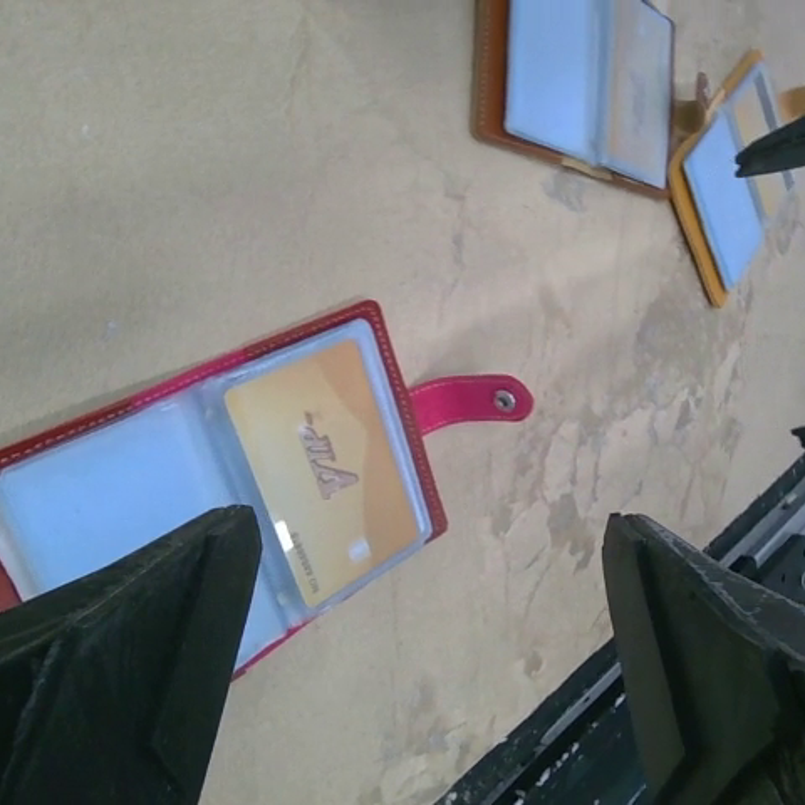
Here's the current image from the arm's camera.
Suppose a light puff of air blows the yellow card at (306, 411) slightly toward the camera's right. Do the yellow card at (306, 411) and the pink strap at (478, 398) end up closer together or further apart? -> closer together
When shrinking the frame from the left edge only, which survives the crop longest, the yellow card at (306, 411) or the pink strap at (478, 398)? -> the pink strap
